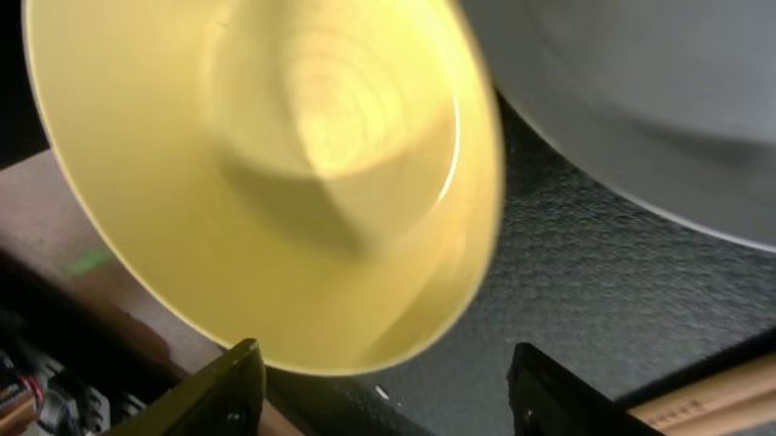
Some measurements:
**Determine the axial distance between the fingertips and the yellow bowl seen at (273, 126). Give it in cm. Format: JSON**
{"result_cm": 6.3}

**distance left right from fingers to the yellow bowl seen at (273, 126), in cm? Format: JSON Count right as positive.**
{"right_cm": -3.8}

